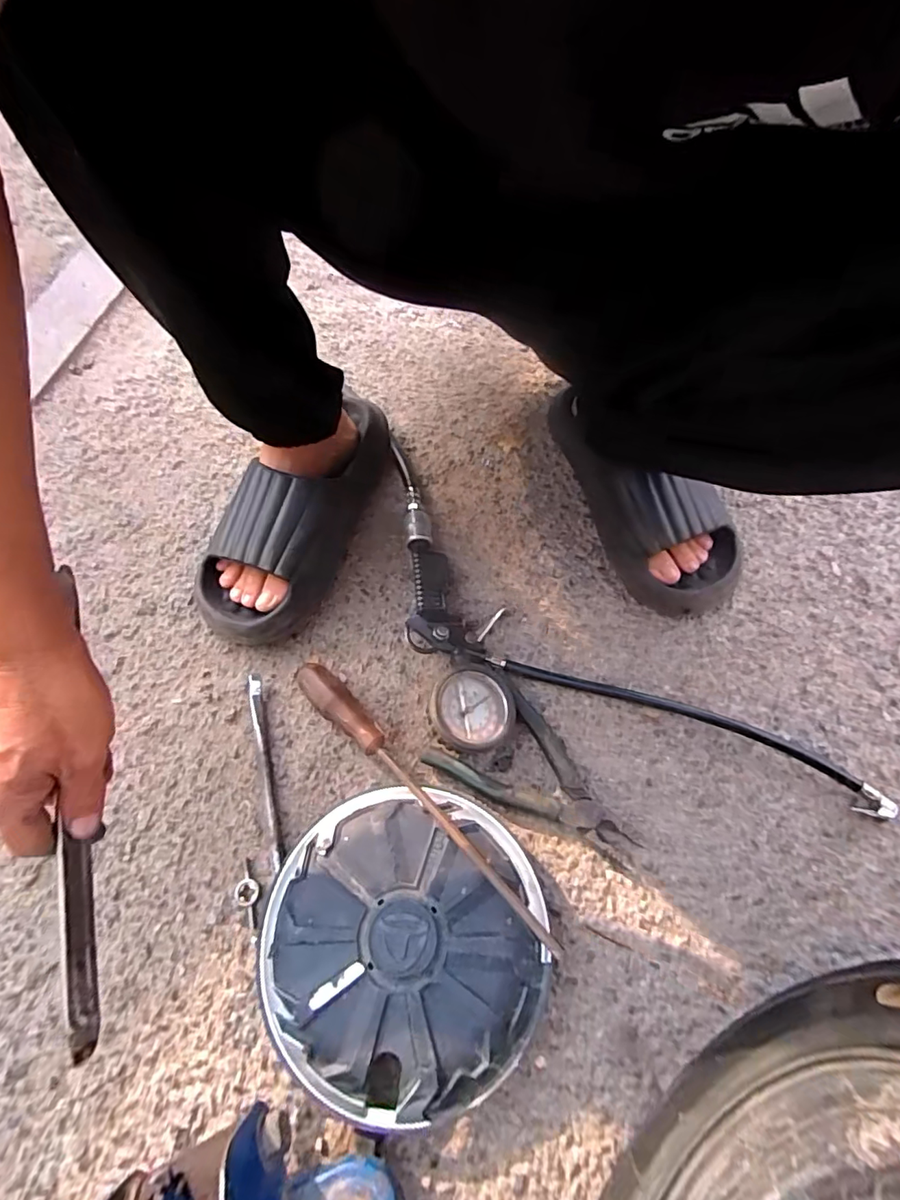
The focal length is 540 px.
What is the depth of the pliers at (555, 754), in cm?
45.7
